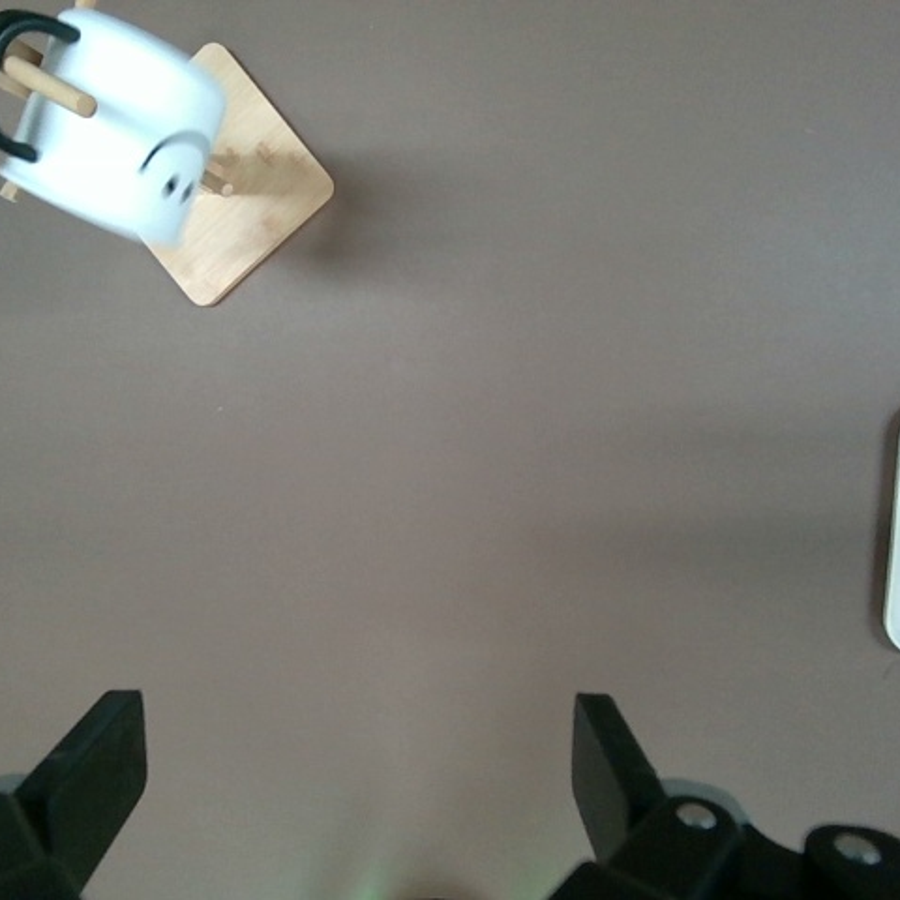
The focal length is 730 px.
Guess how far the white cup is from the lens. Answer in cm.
33.6 cm.

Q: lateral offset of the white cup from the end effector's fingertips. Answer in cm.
Left 12.2 cm.

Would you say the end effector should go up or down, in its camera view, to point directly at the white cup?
Up.

